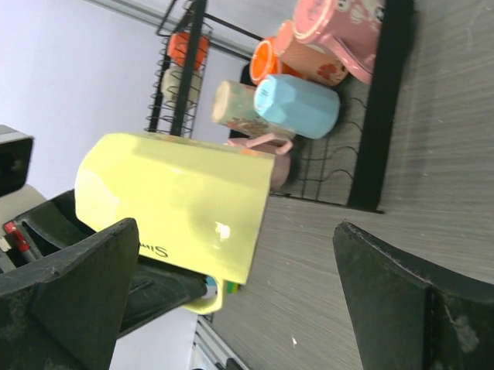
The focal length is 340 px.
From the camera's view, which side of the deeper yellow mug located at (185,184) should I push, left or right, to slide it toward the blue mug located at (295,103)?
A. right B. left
B

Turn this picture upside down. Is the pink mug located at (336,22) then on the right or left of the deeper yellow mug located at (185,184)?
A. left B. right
A

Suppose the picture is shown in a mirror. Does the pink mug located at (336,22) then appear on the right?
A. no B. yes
A

